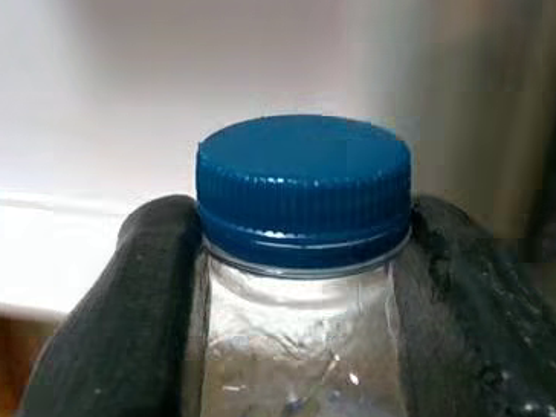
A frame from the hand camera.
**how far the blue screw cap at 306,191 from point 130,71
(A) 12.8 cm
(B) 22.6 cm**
B

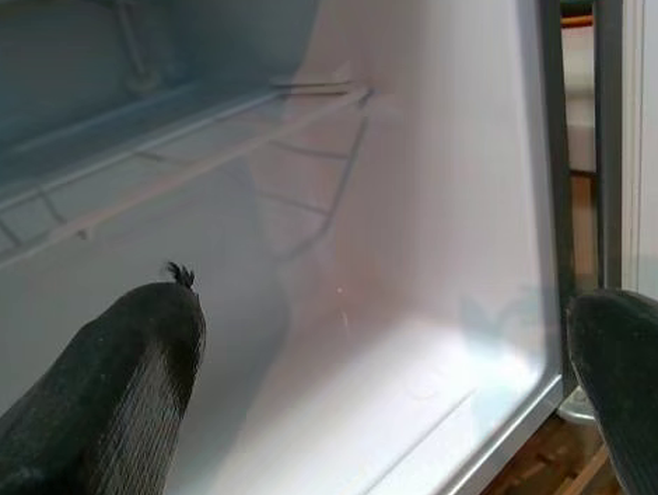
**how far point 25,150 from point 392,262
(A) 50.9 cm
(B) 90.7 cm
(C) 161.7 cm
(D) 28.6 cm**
D

